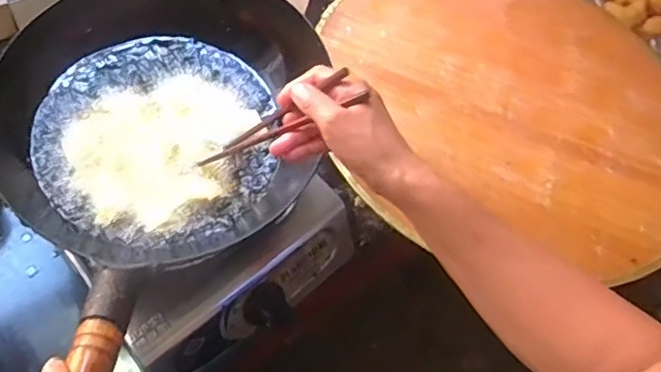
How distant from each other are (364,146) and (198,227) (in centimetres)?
20.9

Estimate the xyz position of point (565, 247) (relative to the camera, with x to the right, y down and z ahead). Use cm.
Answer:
(26.9, 6.8, 70.1)

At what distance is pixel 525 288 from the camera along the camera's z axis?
42.3 cm

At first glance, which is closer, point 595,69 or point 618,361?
point 618,361

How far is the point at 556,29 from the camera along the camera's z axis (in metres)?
0.870

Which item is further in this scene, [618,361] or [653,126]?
[653,126]

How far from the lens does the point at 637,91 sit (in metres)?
0.844

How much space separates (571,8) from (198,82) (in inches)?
23.88

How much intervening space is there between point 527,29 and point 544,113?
0.493 feet

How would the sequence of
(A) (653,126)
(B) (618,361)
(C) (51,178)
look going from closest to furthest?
(B) (618,361)
(C) (51,178)
(A) (653,126)

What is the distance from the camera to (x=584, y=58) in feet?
2.799

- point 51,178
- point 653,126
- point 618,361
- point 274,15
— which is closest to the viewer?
point 618,361

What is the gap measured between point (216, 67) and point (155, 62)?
7.5 centimetres

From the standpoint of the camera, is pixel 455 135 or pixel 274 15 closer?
pixel 274 15

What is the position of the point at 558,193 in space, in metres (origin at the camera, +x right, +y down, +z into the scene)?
(0.280, 0.005, 0.742)

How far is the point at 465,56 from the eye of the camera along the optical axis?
822 millimetres

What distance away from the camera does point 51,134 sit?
565 mm

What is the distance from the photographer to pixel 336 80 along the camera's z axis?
0.465 metres

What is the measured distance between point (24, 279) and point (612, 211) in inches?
29.14

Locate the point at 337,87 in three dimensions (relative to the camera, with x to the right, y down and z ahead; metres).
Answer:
(0.004, -0.084, 0.465)

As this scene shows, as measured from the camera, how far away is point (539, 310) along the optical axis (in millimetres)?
423

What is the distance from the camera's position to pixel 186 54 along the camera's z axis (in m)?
0.655

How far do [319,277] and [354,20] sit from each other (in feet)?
1.263
